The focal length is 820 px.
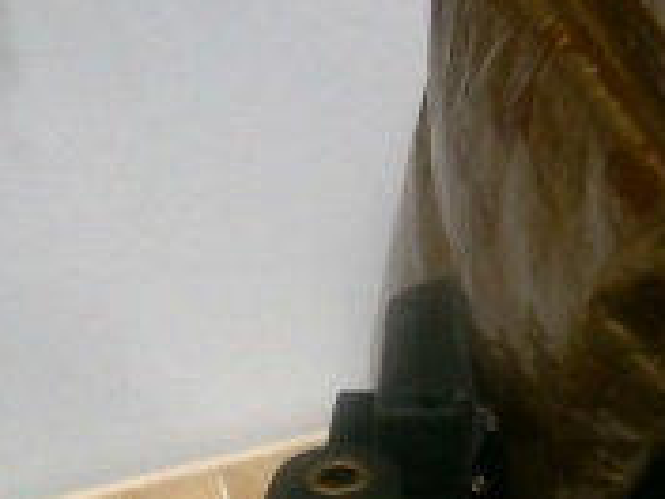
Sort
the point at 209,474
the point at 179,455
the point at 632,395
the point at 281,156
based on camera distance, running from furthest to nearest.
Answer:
the point at 281,156
the point at 179,455
the point at 209,474
the point at 632,395

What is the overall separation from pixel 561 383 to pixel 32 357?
0.275 metres

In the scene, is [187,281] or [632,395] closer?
[632,395]

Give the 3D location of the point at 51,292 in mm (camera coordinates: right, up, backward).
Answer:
(-105, -17, -325)

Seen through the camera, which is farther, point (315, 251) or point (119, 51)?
point (119, 51)

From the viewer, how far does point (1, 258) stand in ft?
1.086

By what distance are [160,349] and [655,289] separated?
0.277 meters

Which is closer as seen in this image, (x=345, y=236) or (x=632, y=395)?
(x=632, y=395)

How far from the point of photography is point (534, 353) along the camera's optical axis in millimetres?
72

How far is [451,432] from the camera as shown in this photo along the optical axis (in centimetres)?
7.6

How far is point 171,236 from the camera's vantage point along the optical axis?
0.346m

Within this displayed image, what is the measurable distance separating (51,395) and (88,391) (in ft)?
0.041

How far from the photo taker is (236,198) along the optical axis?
14.24 inches

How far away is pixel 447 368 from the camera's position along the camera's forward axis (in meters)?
0.083

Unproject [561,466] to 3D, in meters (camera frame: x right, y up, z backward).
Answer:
(0.020, -0.019, -0.071)

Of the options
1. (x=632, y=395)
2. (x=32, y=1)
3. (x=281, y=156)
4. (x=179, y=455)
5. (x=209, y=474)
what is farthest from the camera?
(x=32, y=1)

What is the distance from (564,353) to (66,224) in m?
0.305

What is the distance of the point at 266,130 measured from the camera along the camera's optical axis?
38.6cm

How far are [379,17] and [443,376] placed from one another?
15.12 inches

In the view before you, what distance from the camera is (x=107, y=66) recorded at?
0.397m

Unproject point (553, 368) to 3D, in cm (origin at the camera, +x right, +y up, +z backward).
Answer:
(1.9, -1.0, -6.8)

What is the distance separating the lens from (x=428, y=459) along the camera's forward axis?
76mm
